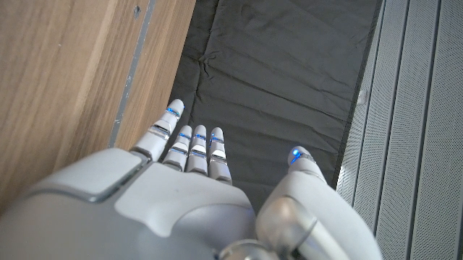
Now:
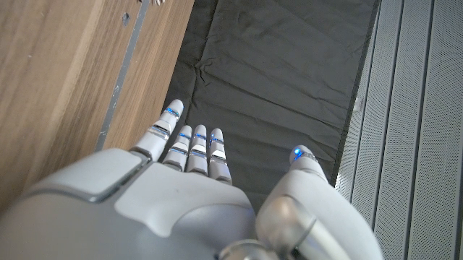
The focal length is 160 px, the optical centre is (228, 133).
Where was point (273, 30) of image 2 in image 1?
[276, 22]
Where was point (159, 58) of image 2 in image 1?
[166, 51]
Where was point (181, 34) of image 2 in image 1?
[185, 27]
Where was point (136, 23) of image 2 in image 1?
[145, 16]
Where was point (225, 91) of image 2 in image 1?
[229, 84]
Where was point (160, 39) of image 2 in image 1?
[166, 32]
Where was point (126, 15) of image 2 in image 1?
[137, 8]
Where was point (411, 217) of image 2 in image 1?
[415, 209]
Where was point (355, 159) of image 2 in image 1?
[359, 152]
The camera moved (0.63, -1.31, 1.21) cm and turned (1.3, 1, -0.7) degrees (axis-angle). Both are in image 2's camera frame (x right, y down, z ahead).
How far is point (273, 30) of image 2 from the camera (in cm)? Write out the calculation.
Match in image 1: (276, 22)
Lens distortion: small, but non-square pixels can throw off triangulation
Estimated depth ~ 70.8 cm
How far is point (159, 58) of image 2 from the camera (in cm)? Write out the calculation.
Match in image 1: (166, 51)
Lens distortion: small, but non-square pixels can throw off triangulation
Estimated depth ~ 35.9 cm
